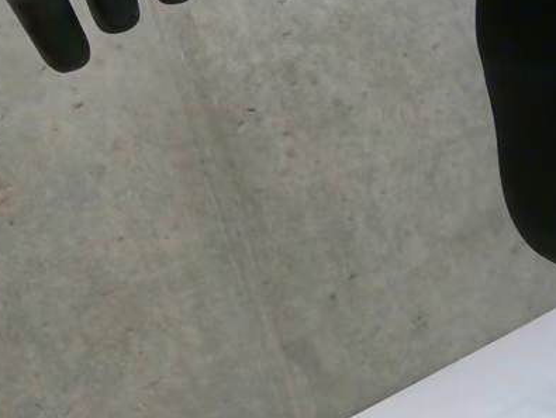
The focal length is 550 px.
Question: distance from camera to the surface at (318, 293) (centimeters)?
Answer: 74.5 centimeters

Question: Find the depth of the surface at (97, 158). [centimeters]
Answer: 66.7 centimeters

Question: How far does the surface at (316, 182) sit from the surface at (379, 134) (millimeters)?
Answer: 125 millimeters

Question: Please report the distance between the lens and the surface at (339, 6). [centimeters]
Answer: 79.9 centimeters

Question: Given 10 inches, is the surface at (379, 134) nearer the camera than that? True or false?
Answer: False

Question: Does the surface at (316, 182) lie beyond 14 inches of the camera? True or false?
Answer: True

